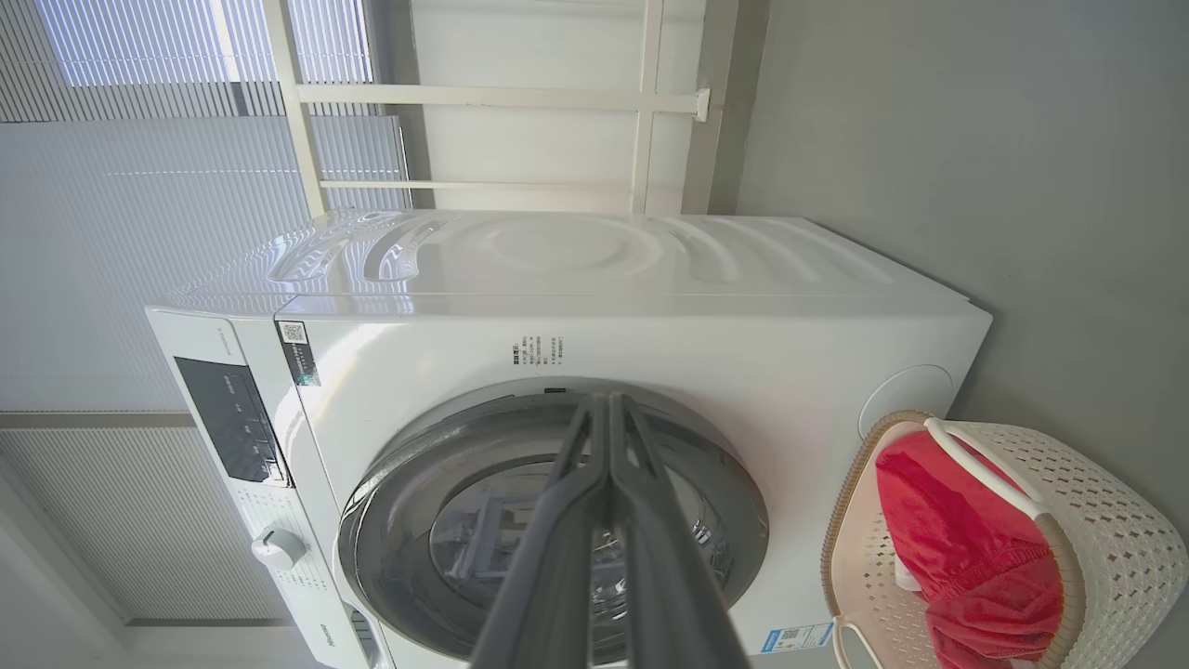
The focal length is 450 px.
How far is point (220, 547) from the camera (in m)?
1.594
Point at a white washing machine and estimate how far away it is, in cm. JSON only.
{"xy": [390, 354], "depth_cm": 39.4}
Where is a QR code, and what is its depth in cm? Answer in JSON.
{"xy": [291, 328], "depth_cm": 37.8}
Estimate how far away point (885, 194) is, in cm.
60.6
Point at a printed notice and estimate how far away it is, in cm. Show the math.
Pixel: (539, 351)
Endpoints: (512, 350), (564, 350)
Size in the image = 564 - 512 = 52 px
Real size ~ 4.6 cm
Depth = focal length * real size / size in the image = 450 * 4.6 / 52 = 39.8 cm
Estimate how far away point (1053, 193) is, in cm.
38.8
